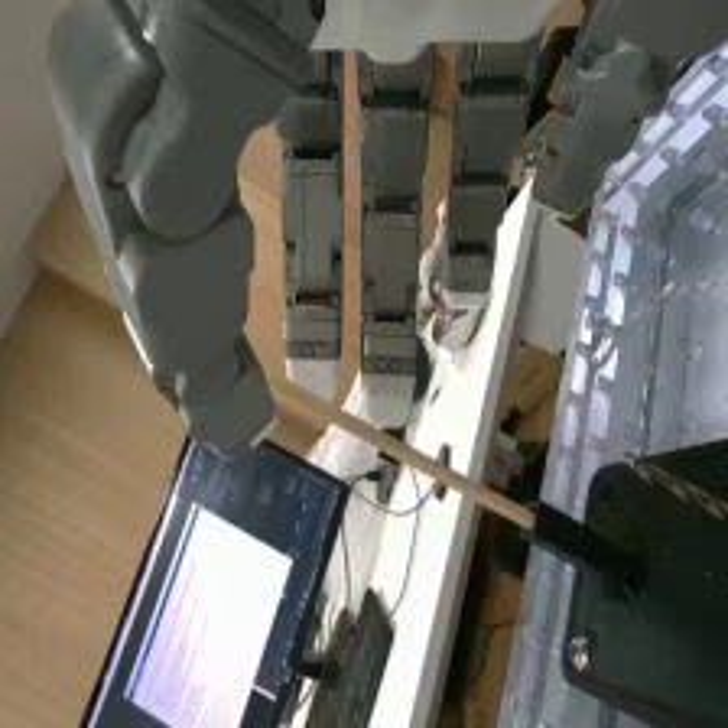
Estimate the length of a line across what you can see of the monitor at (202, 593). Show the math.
Actual size ≈ 32.1 cm
Endpoints: (142, 571), (306, 632)
Size in pixels = sqrt((306 - 142)^2 + (632 - 571)^2) = 175 px
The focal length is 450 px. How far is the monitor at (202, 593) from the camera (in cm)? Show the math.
Depth = focal length * actual size / size in pixels = 450 * 32.1 / 175 = 82.5 cm
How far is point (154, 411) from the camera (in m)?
2.494
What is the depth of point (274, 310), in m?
2.513
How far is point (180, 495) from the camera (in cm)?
85.4
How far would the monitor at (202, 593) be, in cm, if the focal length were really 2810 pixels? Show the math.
Depth = focal length * actual size / size in pixels = 2810 * 32.1 / 175 = 515.4 cm
